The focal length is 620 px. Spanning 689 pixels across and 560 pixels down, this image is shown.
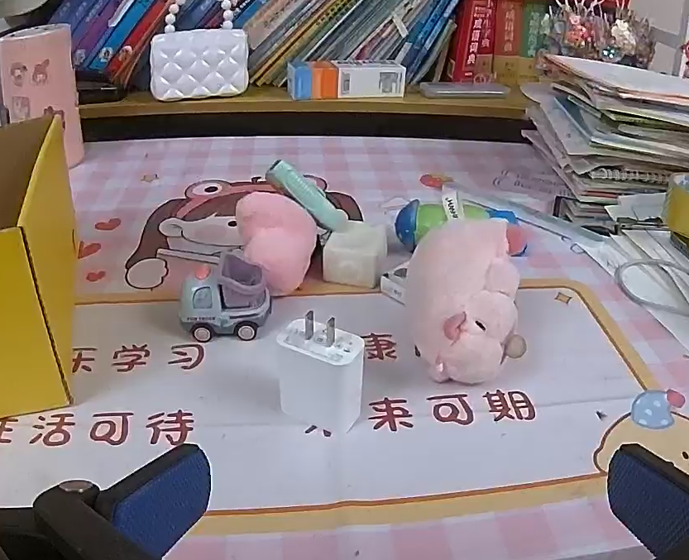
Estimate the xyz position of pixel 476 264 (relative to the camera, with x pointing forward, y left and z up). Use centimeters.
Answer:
(37.6, -8.1, 1.0)

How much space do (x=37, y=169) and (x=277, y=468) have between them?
0.237m

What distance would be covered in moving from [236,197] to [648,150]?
42.1 cm

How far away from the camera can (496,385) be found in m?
0.381

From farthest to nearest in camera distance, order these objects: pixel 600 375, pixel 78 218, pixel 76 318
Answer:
1. pixel 78 218
2. pixel 76 318
3. pixel 600 375

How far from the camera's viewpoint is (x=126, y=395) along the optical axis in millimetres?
363

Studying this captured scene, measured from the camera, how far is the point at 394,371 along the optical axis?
0.390m

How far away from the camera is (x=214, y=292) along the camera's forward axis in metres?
0.400

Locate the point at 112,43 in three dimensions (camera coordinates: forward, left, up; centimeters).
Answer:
(78.0, 33.0, 33.1)

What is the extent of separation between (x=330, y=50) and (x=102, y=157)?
1.101ft

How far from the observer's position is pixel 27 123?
45.6 centimetres

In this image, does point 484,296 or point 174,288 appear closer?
point 484,296

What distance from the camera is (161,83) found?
2.451 feet

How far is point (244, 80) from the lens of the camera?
774mm

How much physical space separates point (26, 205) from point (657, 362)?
1.386 feet

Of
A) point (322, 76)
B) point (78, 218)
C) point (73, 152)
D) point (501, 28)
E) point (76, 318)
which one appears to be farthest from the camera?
point (501, 28)

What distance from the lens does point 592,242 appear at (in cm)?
54.6

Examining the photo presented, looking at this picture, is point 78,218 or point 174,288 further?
point 78,218

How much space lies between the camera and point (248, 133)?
80.5cm

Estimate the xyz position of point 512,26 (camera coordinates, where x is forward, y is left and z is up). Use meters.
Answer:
(0.857, -0.247, 0.387)

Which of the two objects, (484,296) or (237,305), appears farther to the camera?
(237,305)

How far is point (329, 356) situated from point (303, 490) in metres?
0.072

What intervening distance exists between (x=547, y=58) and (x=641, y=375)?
0.463 m
